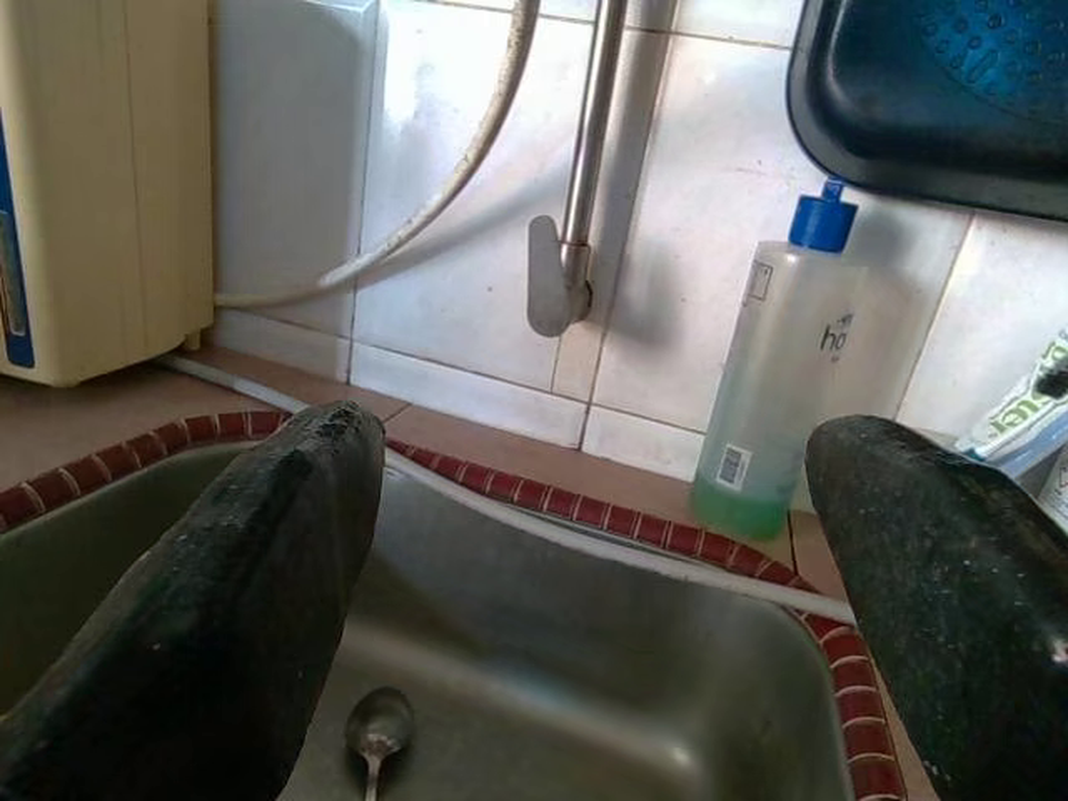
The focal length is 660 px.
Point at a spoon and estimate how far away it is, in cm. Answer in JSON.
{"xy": [379, 726], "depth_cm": 42.2}
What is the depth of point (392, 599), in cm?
46.4
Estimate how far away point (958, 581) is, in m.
0.07
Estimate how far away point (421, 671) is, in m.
0.46
